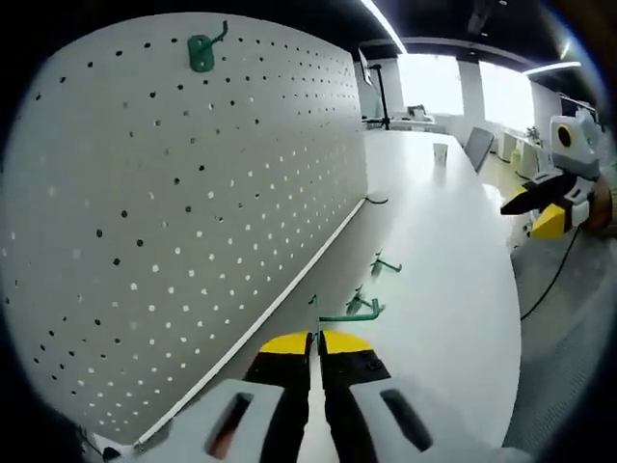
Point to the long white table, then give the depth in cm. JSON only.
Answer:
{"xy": [443, 289], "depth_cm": 23.7}

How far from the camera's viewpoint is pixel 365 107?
4006 millimetres

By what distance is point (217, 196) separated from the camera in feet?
0.556

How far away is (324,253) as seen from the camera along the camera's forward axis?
13.89 inches

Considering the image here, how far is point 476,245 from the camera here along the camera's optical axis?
0.943ft

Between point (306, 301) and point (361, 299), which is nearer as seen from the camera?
point (361, 299)

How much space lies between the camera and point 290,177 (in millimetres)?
249

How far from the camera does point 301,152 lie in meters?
0.257

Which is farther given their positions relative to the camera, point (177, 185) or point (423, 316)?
point (423, 316)

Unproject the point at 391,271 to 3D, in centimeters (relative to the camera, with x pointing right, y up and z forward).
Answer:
(12.1, -5.4, 29.0)

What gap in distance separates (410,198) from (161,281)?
522 mm

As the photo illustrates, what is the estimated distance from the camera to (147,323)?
121 millimetres

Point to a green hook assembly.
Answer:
[353, 317]

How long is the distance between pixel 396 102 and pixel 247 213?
19.086ft

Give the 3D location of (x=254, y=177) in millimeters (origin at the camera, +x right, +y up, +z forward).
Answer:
(-59, 60, 202)

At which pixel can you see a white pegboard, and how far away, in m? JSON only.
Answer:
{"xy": [174, 223], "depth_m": 0.138}

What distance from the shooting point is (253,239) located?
0.714ft

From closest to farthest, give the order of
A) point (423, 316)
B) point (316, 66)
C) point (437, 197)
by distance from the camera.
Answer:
point (423, 316)
point (316, 66)
point (437, 197)

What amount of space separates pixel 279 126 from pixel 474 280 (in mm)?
346

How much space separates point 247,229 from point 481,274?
0.344 m
